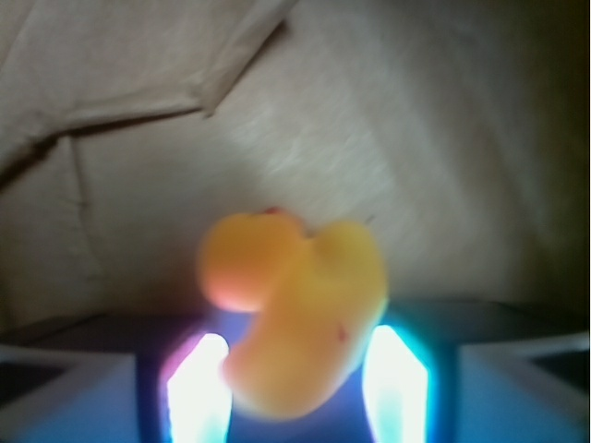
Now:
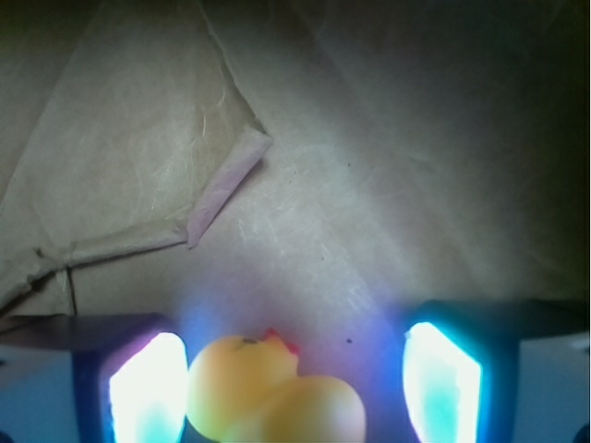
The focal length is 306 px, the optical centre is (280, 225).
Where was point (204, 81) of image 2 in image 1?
out of view
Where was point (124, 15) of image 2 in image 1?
out of view
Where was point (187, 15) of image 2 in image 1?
out of view
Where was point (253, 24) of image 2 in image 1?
out of view
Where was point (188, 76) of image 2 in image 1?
out of view
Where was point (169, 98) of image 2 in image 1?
out of view
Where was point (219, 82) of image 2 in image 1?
out of view
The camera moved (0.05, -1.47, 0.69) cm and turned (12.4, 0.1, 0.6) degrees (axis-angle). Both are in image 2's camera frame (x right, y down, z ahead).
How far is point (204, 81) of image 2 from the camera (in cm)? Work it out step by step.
Match in image 1: out of view, so can't triangulate
Depth by eye ≈ 6.3 cm
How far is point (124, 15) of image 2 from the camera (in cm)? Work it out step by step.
Match in image 1: out of view, so can't triangulate
Depth by eye ≈ 6.5 cm
